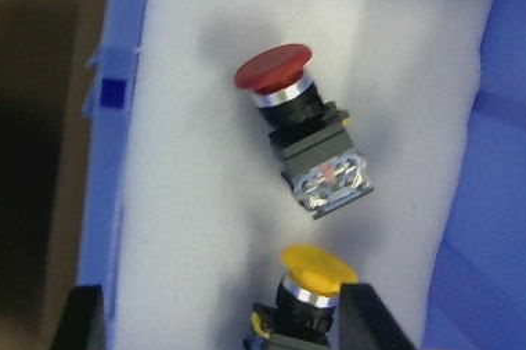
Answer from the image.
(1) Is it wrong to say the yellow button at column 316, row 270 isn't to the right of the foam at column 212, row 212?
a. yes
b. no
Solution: a
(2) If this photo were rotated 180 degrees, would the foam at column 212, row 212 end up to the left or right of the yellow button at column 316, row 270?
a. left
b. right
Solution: b
